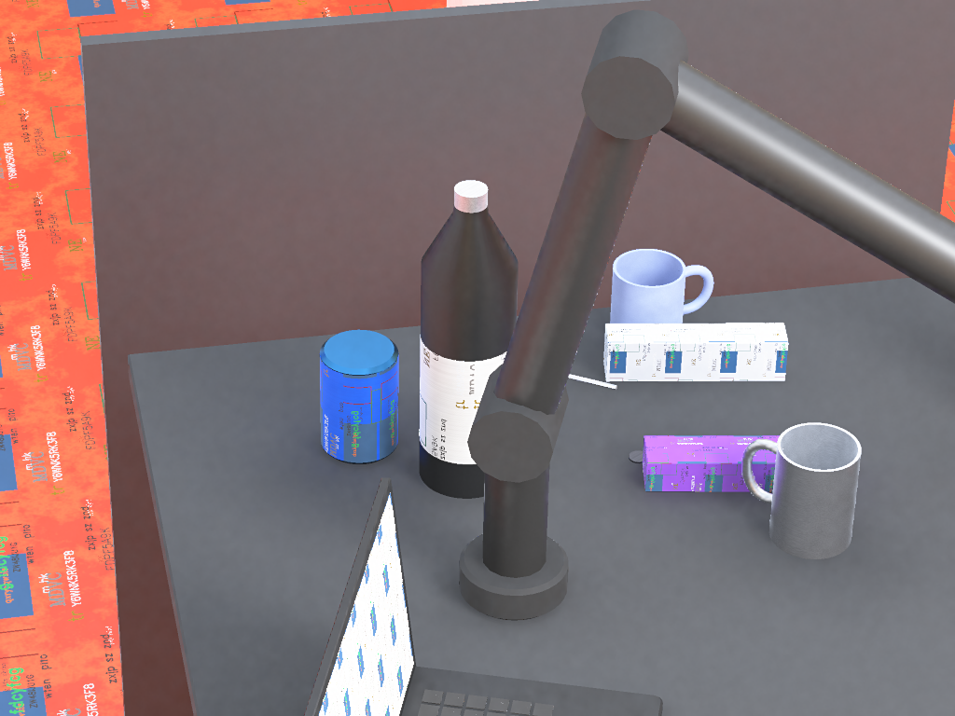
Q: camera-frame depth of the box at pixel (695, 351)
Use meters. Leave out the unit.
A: 2.89
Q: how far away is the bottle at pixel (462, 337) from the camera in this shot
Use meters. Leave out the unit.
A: 2.64
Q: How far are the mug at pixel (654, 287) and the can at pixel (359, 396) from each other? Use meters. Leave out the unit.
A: 0.35
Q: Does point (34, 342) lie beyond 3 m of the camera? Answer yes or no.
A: yes
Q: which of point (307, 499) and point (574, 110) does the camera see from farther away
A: point (574, 110)
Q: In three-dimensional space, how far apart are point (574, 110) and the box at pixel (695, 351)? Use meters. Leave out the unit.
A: 0.40
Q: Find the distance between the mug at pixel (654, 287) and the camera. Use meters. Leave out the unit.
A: 2.91
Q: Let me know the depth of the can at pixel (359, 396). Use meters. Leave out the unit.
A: 2.74
